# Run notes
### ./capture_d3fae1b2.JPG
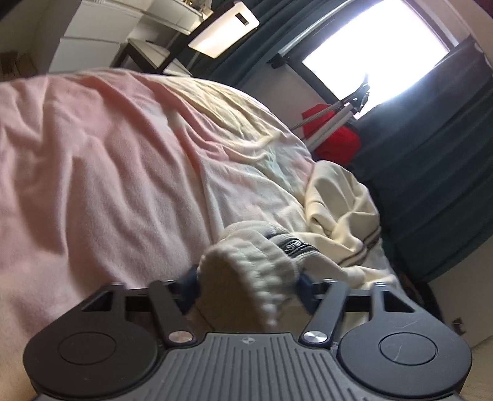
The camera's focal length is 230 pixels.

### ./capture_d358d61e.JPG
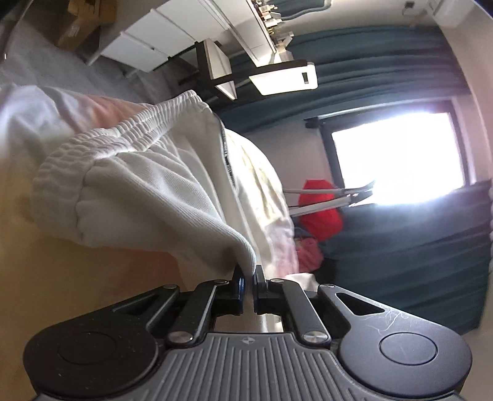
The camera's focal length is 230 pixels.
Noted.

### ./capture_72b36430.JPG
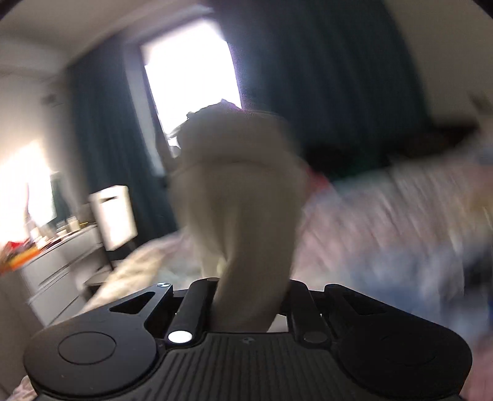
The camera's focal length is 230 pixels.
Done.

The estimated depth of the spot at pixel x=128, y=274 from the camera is 591 millimeters.
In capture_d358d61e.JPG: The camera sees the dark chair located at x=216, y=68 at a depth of 1175 millimeters.
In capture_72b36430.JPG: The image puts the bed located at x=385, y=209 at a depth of 493 millimeters.
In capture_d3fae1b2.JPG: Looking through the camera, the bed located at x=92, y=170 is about 139 millimeters away.
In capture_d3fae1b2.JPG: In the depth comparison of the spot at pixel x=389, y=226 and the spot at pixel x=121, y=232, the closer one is the spot at pixel x=121, y=232.
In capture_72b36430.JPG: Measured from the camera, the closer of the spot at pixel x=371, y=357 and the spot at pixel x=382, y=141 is the spot at pixel x=371, y=357.
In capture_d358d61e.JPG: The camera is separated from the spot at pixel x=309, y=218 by 1500 millimeters.
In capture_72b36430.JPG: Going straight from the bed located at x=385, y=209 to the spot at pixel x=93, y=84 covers 2414 millimeters.
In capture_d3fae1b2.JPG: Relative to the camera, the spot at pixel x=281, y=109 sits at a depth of 1567 millimeters.
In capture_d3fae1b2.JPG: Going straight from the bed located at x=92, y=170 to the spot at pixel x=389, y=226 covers 1835 millimeters.
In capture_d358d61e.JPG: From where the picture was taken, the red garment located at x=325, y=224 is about 1470 millimeters away.
